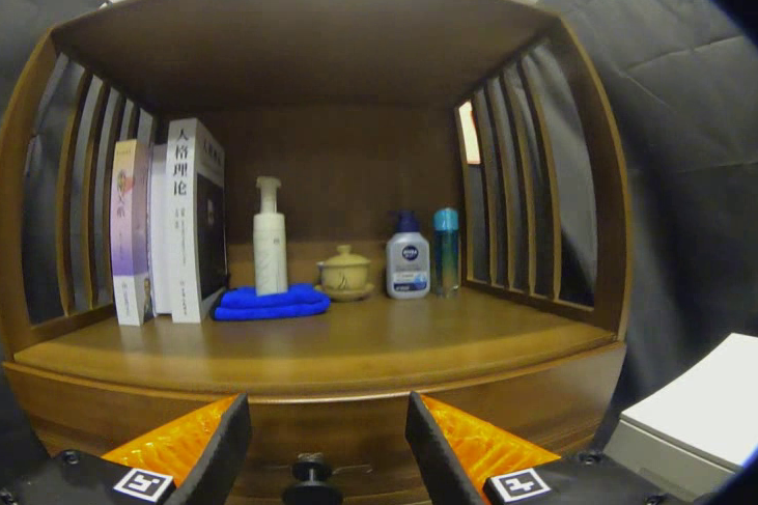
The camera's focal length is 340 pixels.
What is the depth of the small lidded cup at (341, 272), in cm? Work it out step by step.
True size ~ 7.2 cm
Edge pixels: (319, 274), (372, 271)
Size in pixels = sqrt((372 - 319)**2 + (274 - 271)**2) = 53 px
Distance from the camera = focal length * true size / size in pixels = 340 * 7.2 / 53 = 46.2 cm
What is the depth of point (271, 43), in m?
0.314
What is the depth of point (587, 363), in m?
0.206
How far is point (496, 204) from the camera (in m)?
0.433
